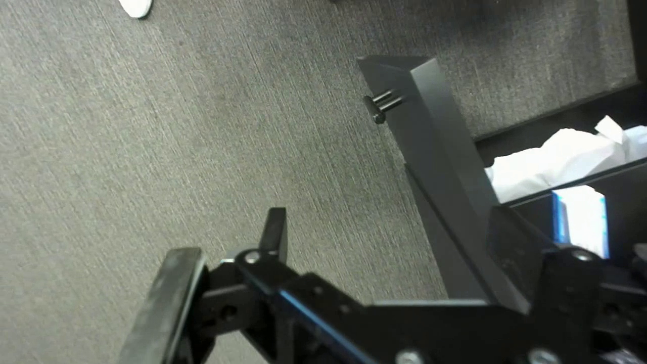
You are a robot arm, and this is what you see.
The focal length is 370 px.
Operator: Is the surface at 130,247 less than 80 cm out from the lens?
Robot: No.
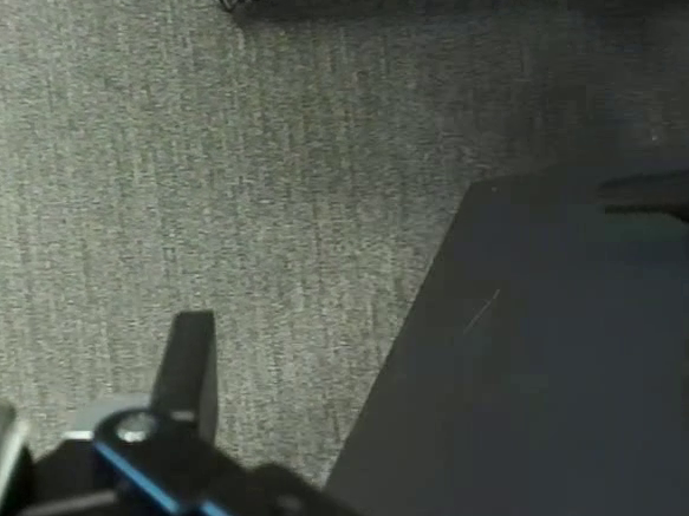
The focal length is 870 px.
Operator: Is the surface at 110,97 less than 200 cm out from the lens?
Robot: Yes.
